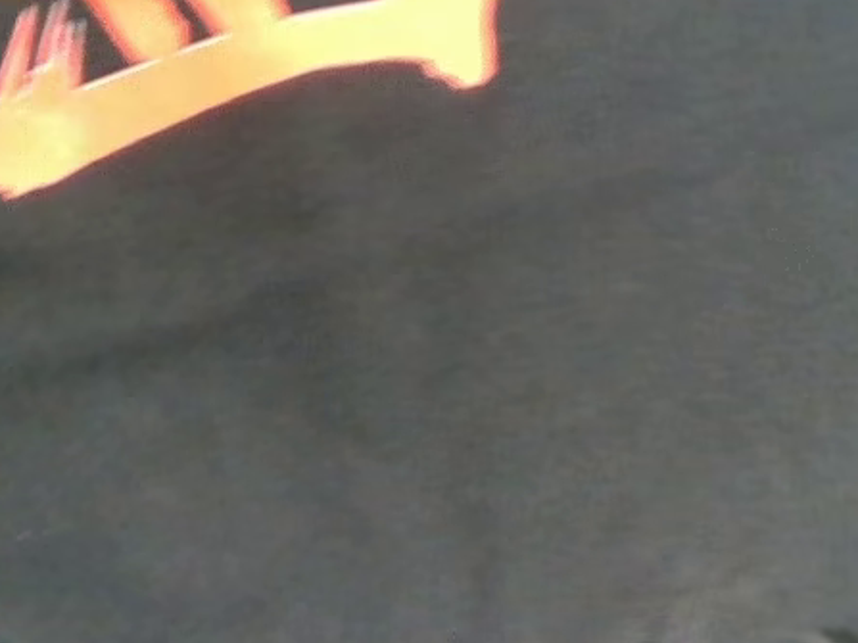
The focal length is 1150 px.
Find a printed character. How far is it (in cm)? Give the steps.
Position in the image: (233, 41)
Opposite edges: (6, 52), (498, 52)
Apparent span = 498 - 6 = 492 px
Actual span: about 6.3 cm
Distance = focal length * actual span / apparent span = 1150 * 6.3 / 492 = 14.7 cm
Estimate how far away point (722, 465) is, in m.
0.162
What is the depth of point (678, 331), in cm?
15.9
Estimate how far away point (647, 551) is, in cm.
16.3
